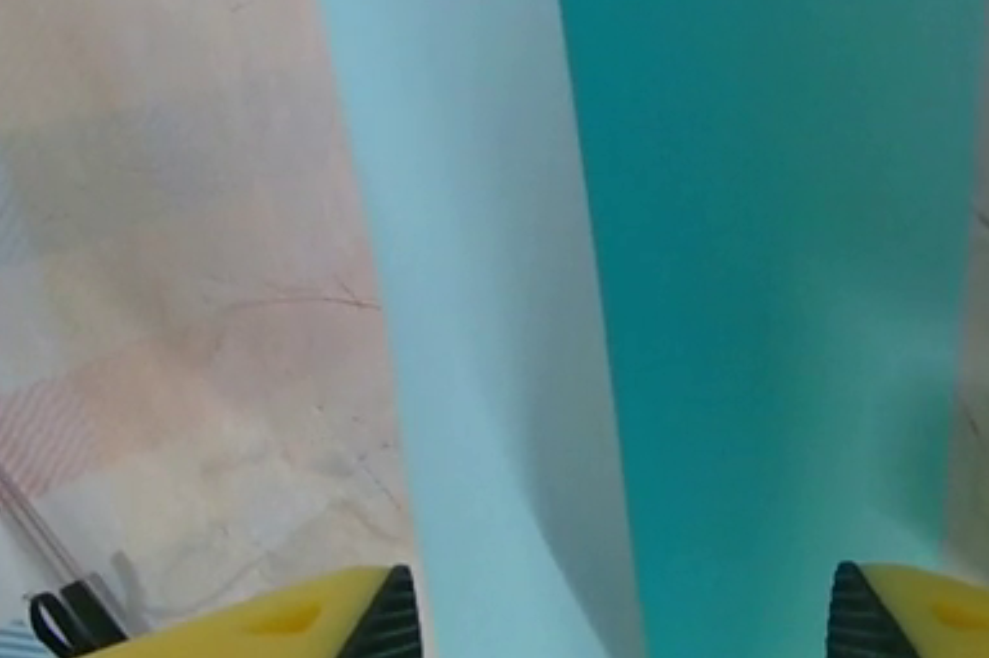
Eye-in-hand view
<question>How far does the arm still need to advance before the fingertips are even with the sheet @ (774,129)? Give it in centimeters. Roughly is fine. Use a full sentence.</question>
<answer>The remaining forward travel before the fingers are even with the sheet @ (774,129) is 2 cm.</answer>
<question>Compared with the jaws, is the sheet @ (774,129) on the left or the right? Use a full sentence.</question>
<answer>To grasp the sheet @ (774,129), the jaws have to slide right.</answer>
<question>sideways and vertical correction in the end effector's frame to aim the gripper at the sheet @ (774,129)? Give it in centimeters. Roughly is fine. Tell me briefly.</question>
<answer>It's 1 cm right and 4 cm up.</answer>
